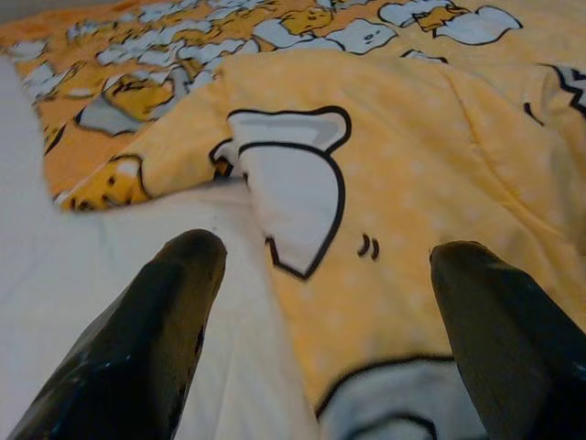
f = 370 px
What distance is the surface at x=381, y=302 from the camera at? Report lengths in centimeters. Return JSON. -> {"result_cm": 24.1}
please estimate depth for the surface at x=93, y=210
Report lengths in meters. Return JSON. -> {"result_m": 0.361}
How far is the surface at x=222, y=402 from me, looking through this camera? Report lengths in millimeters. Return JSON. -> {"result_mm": 227}
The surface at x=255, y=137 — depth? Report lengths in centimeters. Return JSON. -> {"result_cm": 31.2}
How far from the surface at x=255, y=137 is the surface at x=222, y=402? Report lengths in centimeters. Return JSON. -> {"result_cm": 20.1}
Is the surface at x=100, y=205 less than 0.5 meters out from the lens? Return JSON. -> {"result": true}
